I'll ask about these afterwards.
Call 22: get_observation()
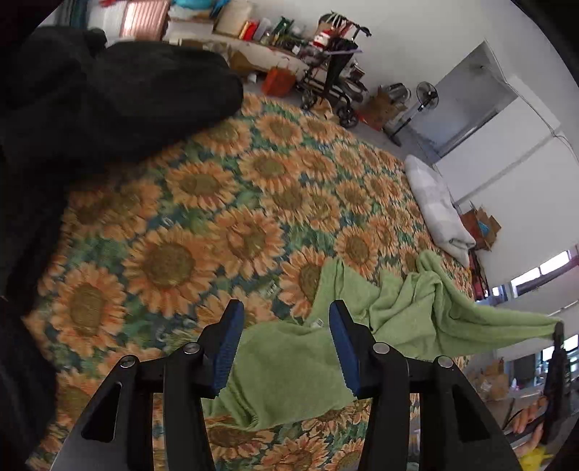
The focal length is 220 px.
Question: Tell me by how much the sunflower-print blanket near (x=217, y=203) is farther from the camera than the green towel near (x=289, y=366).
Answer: 43 mm

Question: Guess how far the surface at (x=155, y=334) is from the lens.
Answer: 145 mm

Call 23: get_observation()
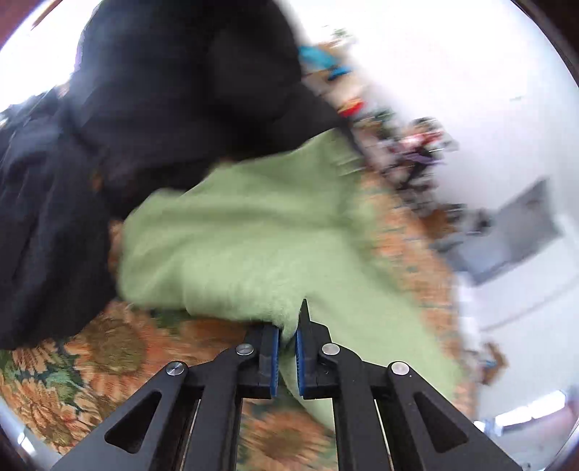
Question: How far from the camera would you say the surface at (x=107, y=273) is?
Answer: 110 mm

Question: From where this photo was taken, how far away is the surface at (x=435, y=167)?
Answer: 2023 mm

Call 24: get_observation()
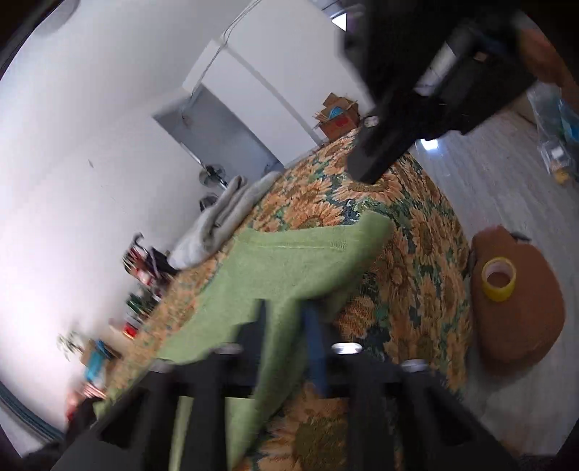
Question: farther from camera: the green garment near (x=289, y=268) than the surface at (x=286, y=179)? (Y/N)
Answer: N

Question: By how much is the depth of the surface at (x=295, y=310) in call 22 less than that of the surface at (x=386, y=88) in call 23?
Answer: 1410 mm

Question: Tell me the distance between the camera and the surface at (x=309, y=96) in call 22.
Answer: 1601 mm

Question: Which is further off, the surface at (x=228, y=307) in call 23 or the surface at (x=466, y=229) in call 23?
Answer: the surface at (x=466, y=229) in call 23

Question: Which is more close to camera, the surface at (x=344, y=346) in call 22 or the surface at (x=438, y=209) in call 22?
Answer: the surface at (x=344, y=346) in call 22

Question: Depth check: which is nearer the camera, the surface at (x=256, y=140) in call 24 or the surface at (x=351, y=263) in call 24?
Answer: the surface at (x=351, y=263) in call 24

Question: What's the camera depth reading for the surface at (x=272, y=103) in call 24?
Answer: 2949 mm

